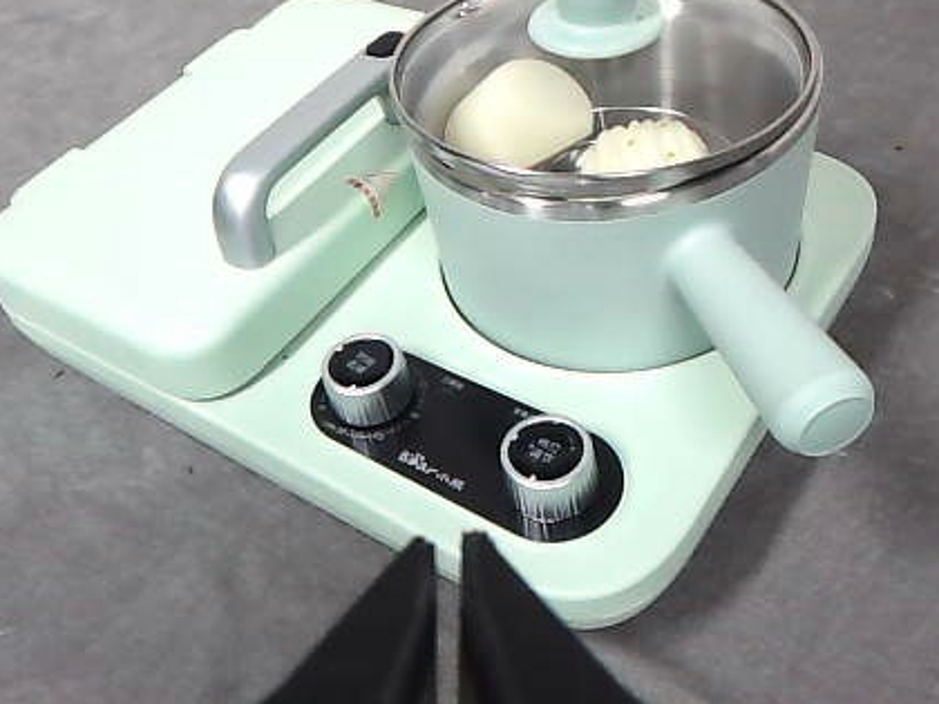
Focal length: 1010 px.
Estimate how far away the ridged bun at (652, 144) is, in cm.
38.5
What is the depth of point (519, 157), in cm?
40.2
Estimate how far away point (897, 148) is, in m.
0.538
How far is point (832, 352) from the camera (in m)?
0.299
